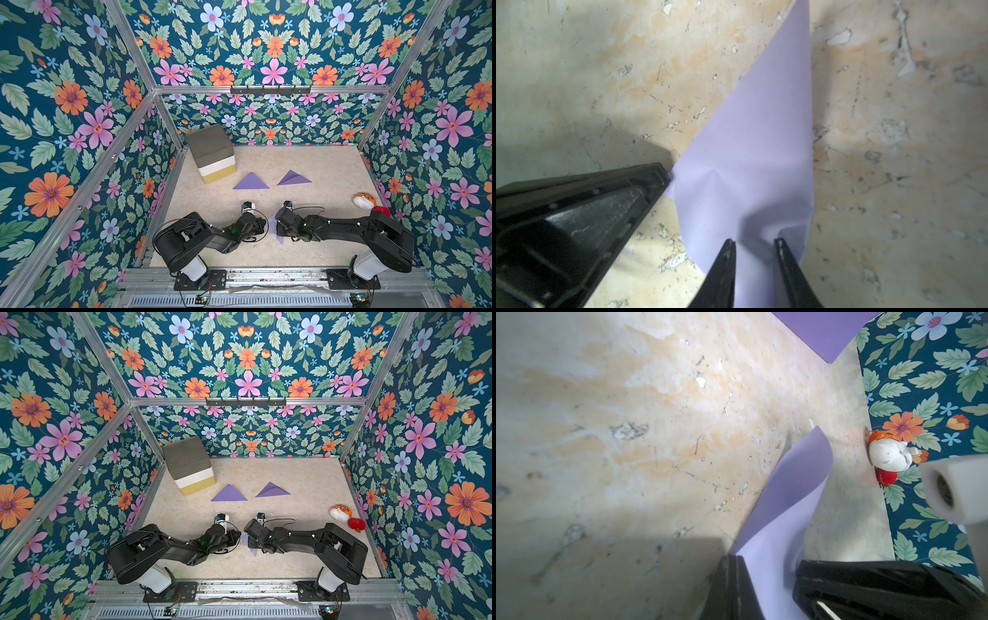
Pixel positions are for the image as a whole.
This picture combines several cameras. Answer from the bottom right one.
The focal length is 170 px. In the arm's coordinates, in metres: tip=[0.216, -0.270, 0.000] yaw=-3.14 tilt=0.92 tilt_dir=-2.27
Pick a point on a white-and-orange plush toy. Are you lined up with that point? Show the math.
White-and-orange plush toy: at (888, 453)
Going straight down, the gripper lands at: (733, 564)
Error right in the image: about 0.405 m
Error up in the image: about 0.125 m
Image right, in the arm's axes = (cos(yaw), sin(yaw)) = (cos(-3.14), sin(-3.14)) = (-1.000, -0.002)
Image up, in the arm's axes = (-sin(yaw), cos(yaw)) = (0.002, -1.000)
Move = error right * image right + error up * image up = 0.405 * (-1.000, -0.002) + 0.125 * (0.002, -1.000) = (-0.405, -0.126) m
New position = tip + move = (0.216, -0.270) + (-0.405, -0.126) = (-0.189, -0.396) m
Distance to move = sqrt((-0.405)^2 + (-0.126)^2) = 0.424 m
Lined up (within 0.02 m)? 0.424 >= 0.02, so no
